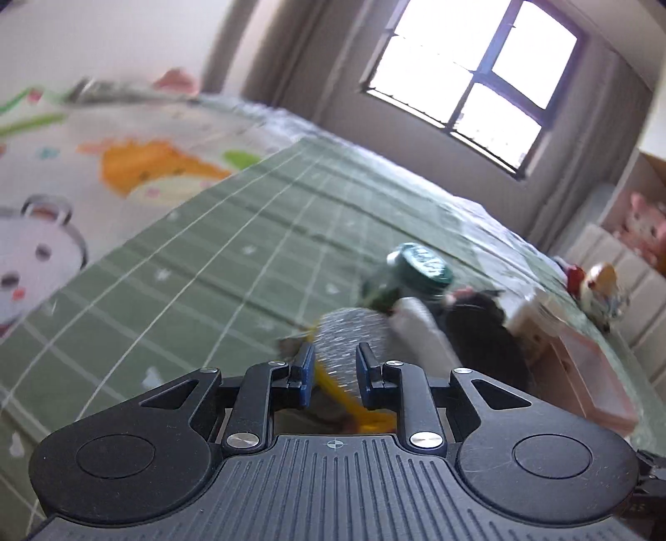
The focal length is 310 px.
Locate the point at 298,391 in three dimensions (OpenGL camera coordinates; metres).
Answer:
(-0.012, -0.037, -0.095)

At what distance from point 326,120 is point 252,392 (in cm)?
219.8

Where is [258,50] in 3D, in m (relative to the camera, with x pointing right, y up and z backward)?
(-0.466, 1.369, -1.499)

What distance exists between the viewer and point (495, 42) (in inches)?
60.30

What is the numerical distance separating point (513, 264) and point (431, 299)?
2.175ft

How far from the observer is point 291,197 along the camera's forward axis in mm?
486

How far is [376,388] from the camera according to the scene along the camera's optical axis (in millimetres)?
96

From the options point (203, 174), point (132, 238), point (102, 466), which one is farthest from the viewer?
point (203, 174)

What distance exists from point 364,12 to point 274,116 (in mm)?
1286

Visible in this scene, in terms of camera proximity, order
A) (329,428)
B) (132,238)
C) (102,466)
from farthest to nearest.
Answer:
(132,238) > (329,428) > (102,466)

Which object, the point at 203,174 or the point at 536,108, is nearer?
the point at 203,174

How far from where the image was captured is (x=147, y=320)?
0.637ft

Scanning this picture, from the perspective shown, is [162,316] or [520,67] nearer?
[162,316]

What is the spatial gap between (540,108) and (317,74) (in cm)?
165.1

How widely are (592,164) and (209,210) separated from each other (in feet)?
8.301

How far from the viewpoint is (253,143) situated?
2.153ft

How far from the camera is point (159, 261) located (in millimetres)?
247

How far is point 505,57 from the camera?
1.583m

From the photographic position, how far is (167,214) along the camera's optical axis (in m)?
0.308

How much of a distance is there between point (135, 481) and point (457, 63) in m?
2.440

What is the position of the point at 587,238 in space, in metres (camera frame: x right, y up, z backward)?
(1.308, 0.188, -1.208)

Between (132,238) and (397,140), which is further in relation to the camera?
(397,140)

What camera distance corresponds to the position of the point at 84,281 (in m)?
0.186
